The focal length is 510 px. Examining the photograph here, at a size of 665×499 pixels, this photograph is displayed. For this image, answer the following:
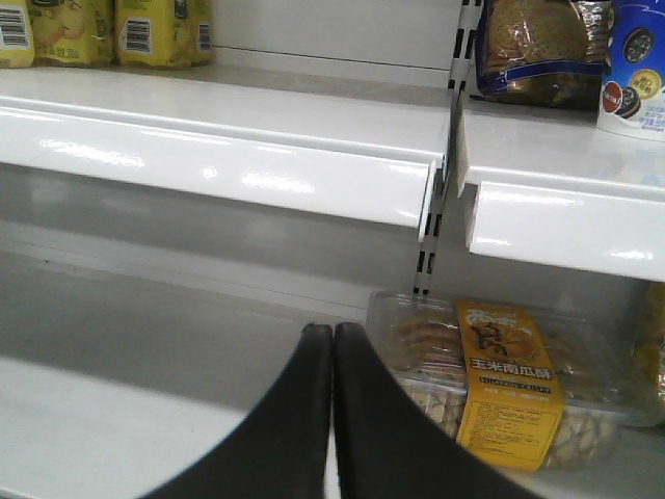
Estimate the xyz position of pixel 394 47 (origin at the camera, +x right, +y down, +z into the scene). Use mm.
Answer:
(67, -198, 545)

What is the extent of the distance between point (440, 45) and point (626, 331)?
37.1 centimetres

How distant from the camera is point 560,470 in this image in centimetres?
45.2

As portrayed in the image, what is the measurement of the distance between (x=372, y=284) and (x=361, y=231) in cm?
7.2

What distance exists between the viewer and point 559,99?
42.2 centimetres

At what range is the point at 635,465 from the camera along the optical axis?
46.7 centimetres

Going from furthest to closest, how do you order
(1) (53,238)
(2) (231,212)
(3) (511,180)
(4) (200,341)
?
(1) (53,238) > (2) (231,212) > (4) (200,341) > (3) (511,180)

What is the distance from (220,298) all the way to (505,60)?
0.463 meters

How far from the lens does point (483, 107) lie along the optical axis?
403 mm

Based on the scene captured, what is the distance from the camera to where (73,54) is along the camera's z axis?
427 millimetres

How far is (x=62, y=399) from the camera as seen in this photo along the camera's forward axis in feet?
1.640

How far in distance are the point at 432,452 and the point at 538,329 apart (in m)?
0.474

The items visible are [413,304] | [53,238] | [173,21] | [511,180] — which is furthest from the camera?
[53,238]

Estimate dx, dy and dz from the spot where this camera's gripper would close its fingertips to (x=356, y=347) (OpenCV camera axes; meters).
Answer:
(0.005, -0.007, -0.019)

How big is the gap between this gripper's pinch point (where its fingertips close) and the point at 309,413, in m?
0.042

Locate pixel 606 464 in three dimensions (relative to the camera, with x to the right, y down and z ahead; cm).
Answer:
(24.9, 20.8, 46.6)

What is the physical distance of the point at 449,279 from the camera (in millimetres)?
620

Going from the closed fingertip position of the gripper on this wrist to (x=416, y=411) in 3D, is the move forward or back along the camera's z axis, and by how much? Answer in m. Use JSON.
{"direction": "back", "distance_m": 0.040}

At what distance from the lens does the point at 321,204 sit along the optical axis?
0.235 metres

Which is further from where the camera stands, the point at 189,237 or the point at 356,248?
the point at 189,237

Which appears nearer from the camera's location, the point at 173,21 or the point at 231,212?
the point at 173,21

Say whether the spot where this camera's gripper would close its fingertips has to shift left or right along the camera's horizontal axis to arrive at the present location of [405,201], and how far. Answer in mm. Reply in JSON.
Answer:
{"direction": "right", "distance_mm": 33}

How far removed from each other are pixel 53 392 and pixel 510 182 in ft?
1.619

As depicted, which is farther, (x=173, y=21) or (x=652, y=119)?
(x=173, y=21)

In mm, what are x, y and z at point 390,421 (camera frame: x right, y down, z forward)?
(9, 28, 77)

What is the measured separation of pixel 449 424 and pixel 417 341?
2.98 inches

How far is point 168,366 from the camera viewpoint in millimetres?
557
